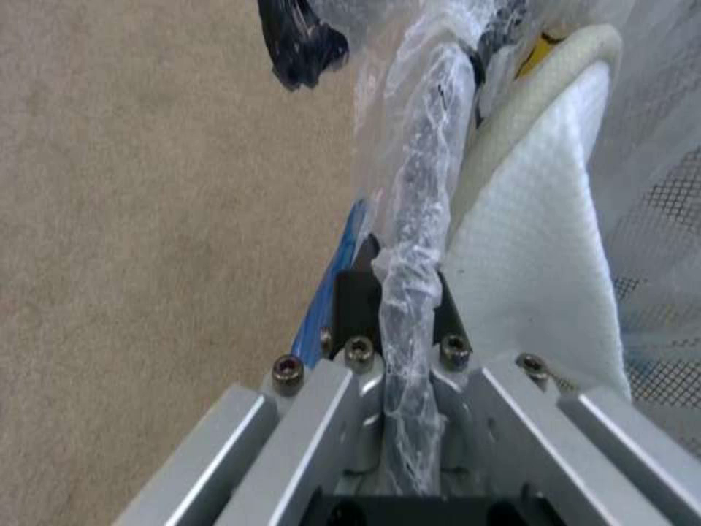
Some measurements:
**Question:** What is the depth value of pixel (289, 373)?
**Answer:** Approximately 9.2 cm

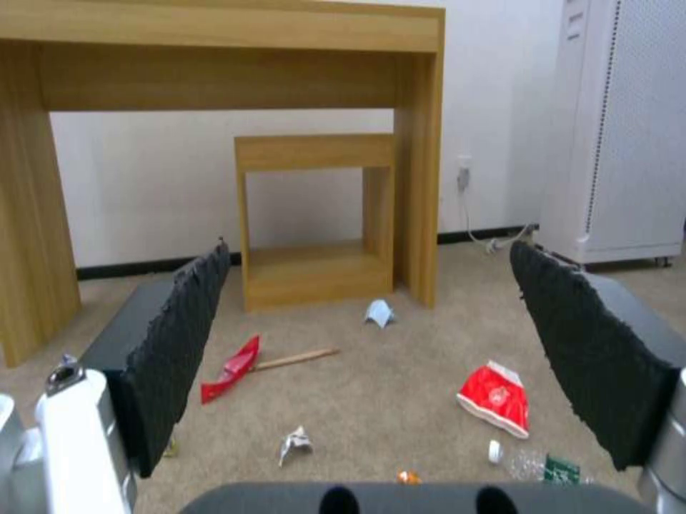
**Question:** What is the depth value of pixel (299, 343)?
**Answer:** Approximately 109.6 cm

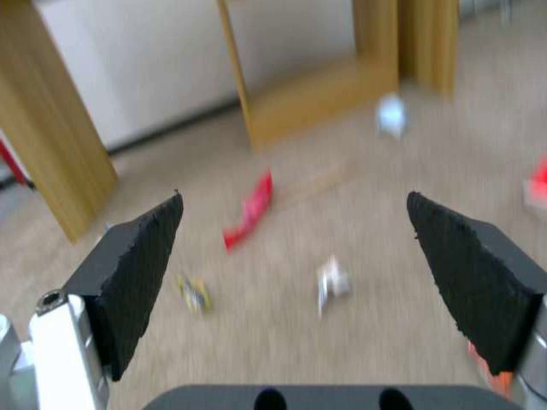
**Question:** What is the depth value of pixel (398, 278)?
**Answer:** Approximately 51.0 cm

